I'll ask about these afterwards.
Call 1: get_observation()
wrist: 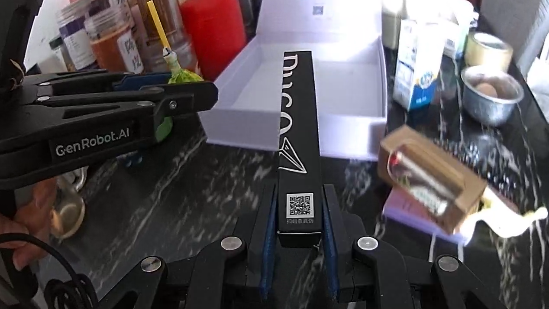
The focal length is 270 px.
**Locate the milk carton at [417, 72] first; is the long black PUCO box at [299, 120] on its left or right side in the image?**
Left

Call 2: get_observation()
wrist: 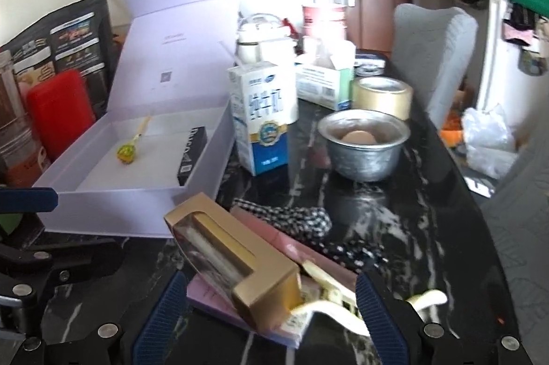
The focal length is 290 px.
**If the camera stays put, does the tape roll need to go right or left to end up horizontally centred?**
Left

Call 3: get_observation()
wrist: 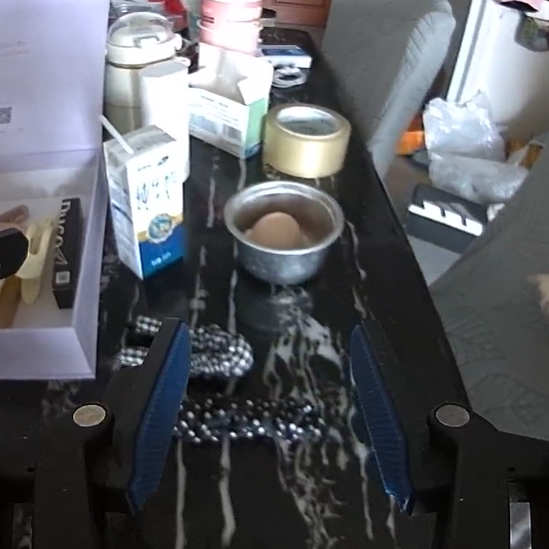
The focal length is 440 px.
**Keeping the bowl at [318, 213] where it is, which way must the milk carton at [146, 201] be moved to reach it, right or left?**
Right

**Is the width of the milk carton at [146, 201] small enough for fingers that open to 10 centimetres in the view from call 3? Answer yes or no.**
Yes

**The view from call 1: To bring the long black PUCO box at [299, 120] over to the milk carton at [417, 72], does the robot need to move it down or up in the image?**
Up

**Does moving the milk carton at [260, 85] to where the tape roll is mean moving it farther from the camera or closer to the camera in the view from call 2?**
Farther

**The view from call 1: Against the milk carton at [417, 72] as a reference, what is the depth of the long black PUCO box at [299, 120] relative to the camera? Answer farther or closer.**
Closer

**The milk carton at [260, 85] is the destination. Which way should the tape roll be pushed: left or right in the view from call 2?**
Left

